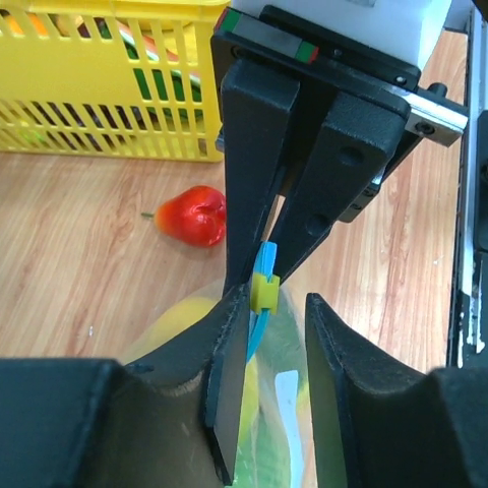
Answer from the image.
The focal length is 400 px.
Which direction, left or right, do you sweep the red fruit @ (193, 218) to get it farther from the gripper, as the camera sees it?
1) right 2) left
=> 2) left
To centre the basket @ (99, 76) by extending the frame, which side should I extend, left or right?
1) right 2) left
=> 2) left
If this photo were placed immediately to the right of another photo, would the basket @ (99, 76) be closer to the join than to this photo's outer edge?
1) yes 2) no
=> 1) yes
